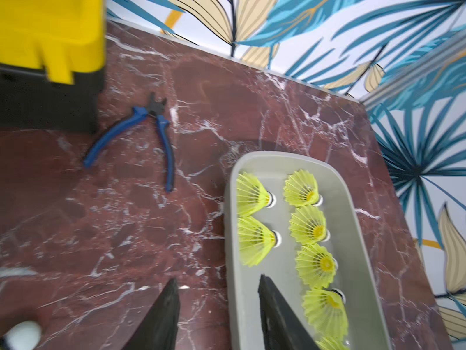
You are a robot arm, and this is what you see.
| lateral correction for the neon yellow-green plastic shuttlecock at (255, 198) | right |
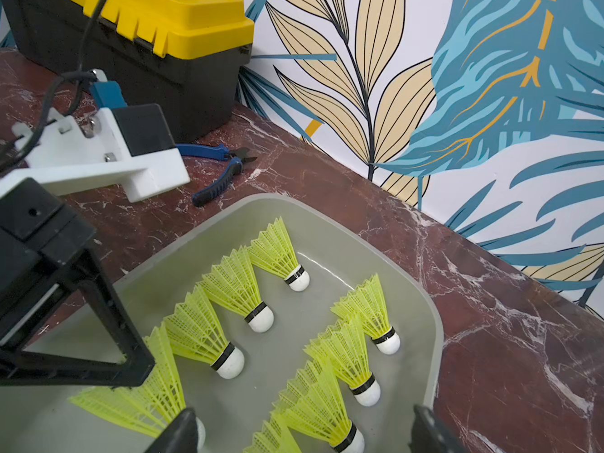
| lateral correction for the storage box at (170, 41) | left |
